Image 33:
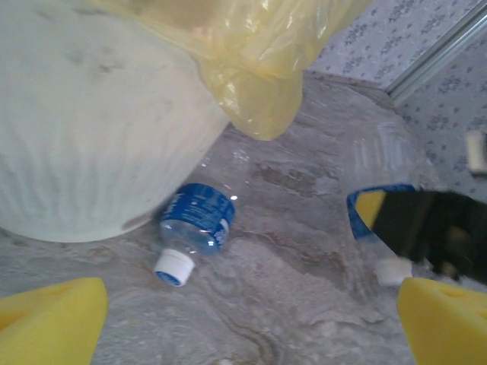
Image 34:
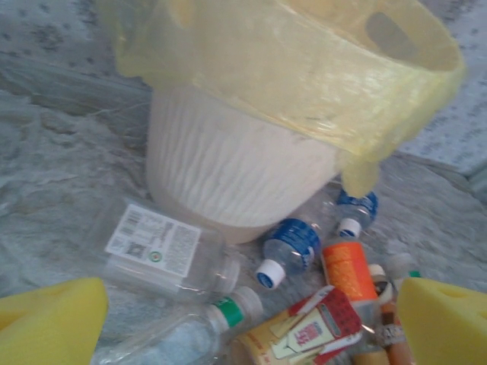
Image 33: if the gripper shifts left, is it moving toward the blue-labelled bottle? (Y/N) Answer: Y
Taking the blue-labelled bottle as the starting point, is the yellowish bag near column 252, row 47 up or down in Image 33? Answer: up
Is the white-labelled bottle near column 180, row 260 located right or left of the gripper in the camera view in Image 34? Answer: left
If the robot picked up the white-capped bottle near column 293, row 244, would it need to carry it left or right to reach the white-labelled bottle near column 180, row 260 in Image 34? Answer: left
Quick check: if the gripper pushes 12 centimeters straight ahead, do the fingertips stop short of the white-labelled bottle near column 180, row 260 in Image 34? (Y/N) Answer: Y
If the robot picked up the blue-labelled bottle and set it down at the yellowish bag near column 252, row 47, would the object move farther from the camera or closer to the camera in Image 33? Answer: closer
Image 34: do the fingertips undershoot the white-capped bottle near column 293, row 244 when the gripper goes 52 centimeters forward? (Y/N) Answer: N
